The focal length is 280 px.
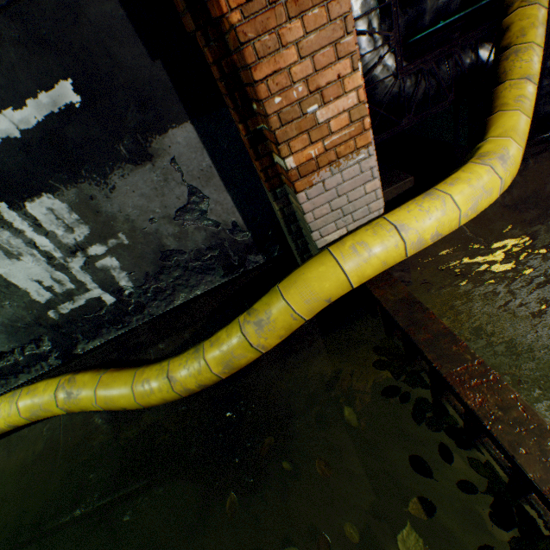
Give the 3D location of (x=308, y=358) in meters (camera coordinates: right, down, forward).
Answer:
(0.33, 0.82, 2.72)

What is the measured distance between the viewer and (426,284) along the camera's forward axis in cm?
278

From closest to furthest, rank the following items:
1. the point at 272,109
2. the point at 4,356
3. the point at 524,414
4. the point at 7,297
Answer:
the point at 524,414
the point at 272,109
the point at 7,297
the point at 4,356

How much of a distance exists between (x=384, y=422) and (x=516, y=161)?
248 centimetres

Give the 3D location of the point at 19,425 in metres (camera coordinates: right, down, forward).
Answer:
(-2.81, 1.65, 3.03)

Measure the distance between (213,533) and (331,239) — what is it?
8.22ft

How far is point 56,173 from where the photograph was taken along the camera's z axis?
224 centimetres

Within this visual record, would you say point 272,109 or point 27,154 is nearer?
point 272,109

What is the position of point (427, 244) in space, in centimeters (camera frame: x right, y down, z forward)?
(122, -24, 220)

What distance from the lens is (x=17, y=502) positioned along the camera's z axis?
2832 millimetres

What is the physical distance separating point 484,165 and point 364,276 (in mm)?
1383

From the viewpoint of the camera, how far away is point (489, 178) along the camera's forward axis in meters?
2.24

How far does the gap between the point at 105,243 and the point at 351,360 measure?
102 inches

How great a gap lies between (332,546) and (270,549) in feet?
1.45

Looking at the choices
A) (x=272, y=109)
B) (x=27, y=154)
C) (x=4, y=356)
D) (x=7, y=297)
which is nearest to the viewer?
(x=272, y=109)

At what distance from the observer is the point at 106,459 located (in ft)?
9.14

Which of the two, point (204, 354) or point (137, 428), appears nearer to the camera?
point (204, 354)

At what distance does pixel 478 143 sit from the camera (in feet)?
8.58

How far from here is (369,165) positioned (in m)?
2.12

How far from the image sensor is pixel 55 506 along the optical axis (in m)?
2.65

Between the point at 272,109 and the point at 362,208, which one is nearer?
the point at 272,109

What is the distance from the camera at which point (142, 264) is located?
9.42 ft

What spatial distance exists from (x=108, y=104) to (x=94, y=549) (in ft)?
12.0
